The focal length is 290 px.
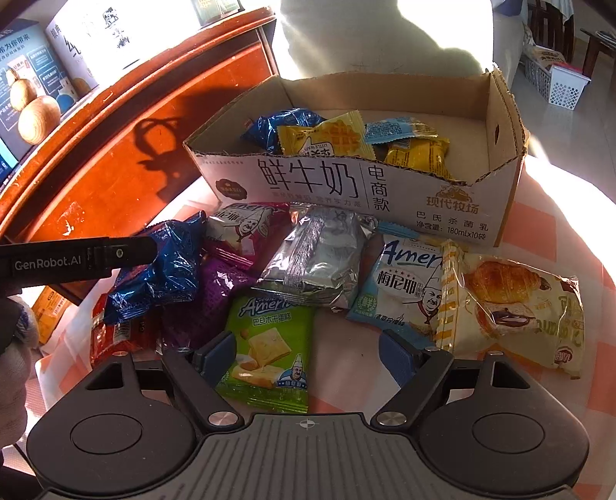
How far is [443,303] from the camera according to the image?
0.159 metres

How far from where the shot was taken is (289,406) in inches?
6.44

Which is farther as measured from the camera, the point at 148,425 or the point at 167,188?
the point at 167,188

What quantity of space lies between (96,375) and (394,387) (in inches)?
6.35

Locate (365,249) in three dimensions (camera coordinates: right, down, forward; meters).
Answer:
(0.041, -0.012, 0.203)

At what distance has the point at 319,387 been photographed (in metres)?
0.176

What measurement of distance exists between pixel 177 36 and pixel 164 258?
0.330 m

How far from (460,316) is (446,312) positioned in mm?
11

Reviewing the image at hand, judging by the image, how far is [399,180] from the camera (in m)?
0.179

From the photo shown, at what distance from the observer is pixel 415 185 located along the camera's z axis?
177mm

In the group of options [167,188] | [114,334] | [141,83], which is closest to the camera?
[114,334]

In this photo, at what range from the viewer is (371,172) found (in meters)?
0.185

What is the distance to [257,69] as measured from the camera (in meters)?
0.350

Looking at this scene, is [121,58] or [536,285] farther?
[121,58]

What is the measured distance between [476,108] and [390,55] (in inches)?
4.85

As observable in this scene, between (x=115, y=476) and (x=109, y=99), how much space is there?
12.62 inches

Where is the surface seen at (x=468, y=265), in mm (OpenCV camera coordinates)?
(104, -1, 166)

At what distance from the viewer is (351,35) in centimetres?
27.7

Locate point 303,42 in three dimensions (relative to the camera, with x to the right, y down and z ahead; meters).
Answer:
(-0.007, -0.325, 0.323)

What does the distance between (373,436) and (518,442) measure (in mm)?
33

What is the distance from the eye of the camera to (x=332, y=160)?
0.625ft

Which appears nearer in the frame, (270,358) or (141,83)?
(270,358)

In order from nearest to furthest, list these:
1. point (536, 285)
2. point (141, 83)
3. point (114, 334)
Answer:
point (536, 285) → point (114, 334) → point (141, 83)
